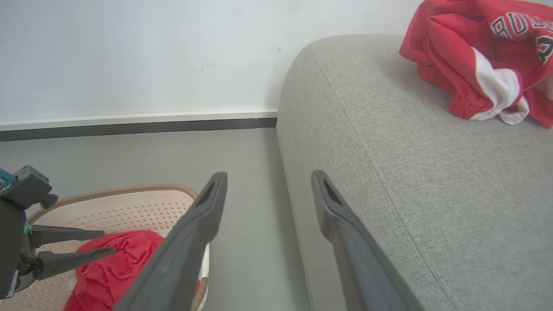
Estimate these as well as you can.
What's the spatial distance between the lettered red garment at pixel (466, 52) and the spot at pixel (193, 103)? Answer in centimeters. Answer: ~62.6 centimeters
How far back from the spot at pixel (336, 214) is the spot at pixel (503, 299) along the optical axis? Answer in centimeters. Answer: ~5.8 centimeters
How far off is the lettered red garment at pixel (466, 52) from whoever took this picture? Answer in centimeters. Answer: ~20.1 centimeters
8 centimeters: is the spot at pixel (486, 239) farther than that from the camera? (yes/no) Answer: yes
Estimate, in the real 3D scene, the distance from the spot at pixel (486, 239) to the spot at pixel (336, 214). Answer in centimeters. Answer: ~17.2 centimeters
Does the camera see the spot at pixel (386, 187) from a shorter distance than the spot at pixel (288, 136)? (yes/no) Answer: yes
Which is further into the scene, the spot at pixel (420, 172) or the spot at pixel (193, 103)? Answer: the spot at pixel (193, 103)
